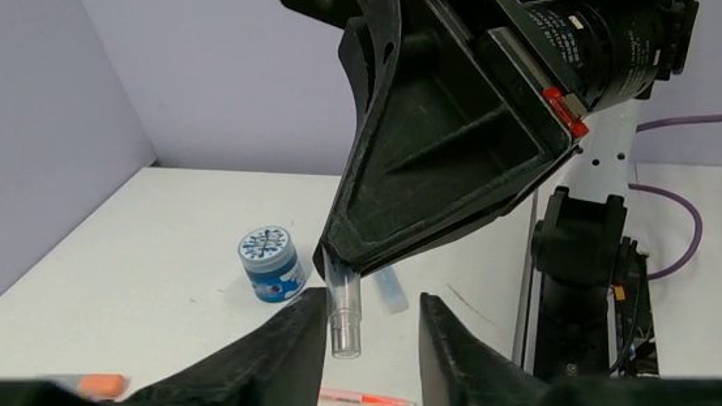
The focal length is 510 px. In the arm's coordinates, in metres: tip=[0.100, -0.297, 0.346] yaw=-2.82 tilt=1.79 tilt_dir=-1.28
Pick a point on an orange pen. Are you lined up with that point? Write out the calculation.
Orange pen: at (362, 400)
Going straight down, the gripper lands at: (369, 304)
Offset right in the picture ≈ -0.063 m
Offset up in the picture ≈ 0.200 m, ignoring height (the point only appears below the landing spot because of the viewpoint)
Picture right, in the arm's axes = (cos(yaw), sin(yaw)) = (cos(-2.82), sin(-2.82)) = (-0.949, -0.316)
Picture up, in the arm's axes = (-sin(yaw), cos(yaw)) = (0.316, -0.949)
Move = offset right × picture right + offset up × picture up = -0.063 × (-0.949, -0.316) + 0.200 × (0.316, -0.949) = (0.123, -0.170) m
Target = tip + move = (0.100, -0.297) + (0.123, -0.170) = (0.223, -0.467) m
Length of the move = √(0.123² + (-0.170)²) = 0.210 m
Lined up (within 0.02 m)? 0.210 ≥ 0.02, so no
